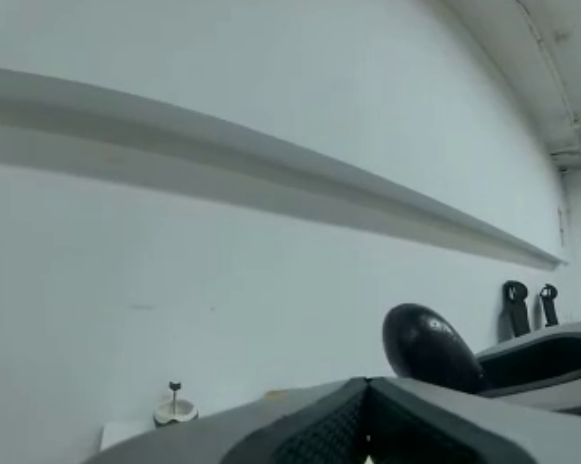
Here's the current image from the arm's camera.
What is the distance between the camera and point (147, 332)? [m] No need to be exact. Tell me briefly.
Depth: 0.7 m.
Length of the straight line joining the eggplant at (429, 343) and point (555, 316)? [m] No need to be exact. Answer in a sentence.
My estimate is 3.4 m.
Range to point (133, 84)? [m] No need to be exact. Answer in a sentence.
Its depth is about 0.6 m.
